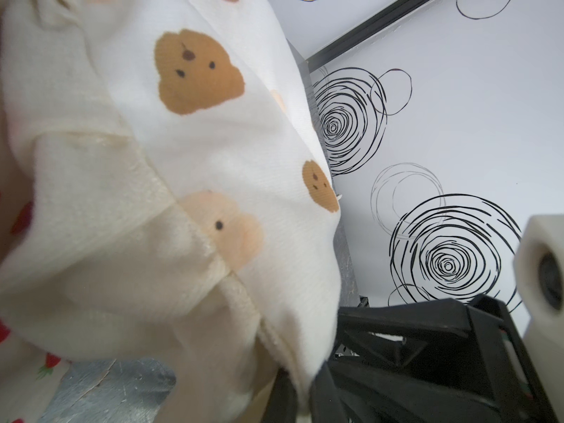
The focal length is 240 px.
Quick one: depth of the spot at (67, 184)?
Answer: Around 3.0 inches.
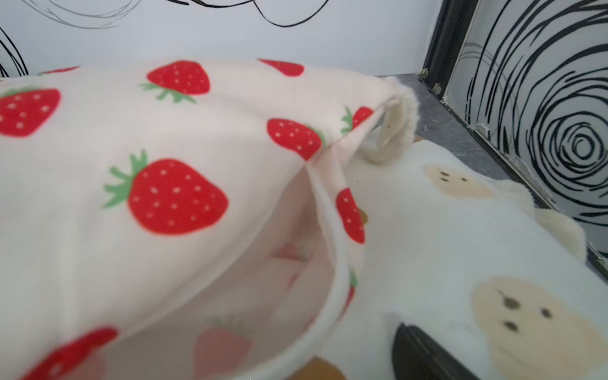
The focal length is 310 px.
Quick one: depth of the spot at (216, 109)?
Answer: Around 3.2 inches.
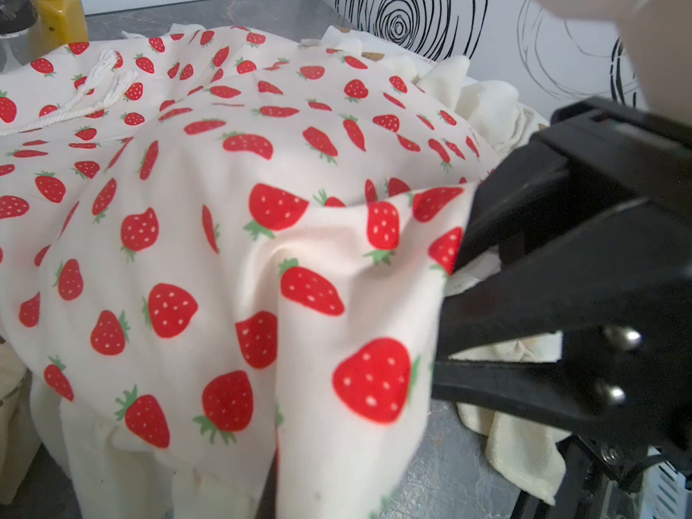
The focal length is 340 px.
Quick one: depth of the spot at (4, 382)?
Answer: Around 6.3 inches.
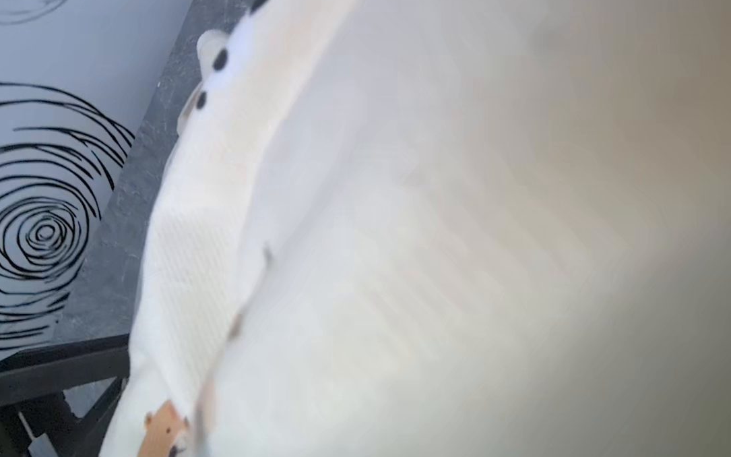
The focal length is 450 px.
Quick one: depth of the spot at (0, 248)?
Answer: Around 17.4 inches.
